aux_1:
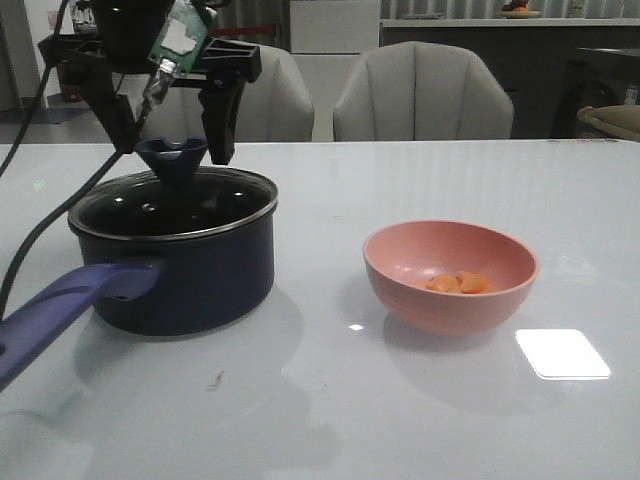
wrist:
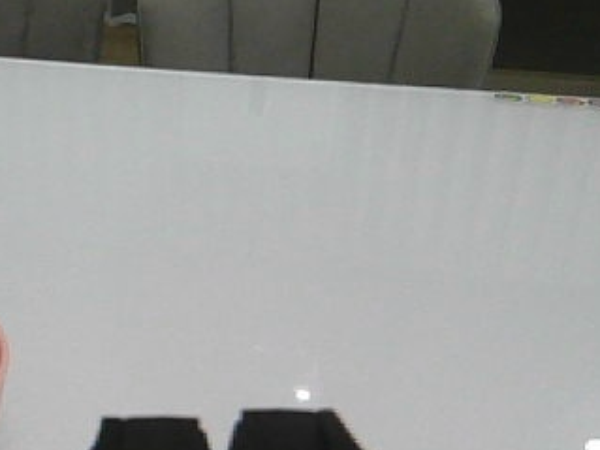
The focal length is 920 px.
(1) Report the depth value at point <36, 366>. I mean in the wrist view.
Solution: The camera is 43.1 cm from point <36, 366>.
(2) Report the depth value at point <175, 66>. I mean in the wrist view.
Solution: Its depth is about 118.8 cm.
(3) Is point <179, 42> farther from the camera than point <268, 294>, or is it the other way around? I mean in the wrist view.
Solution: Point <179, 42> is farther.
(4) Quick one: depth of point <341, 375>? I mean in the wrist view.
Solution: Around 44.8 cm.
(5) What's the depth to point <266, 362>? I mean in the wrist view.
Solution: It's about 45.2 cm away.
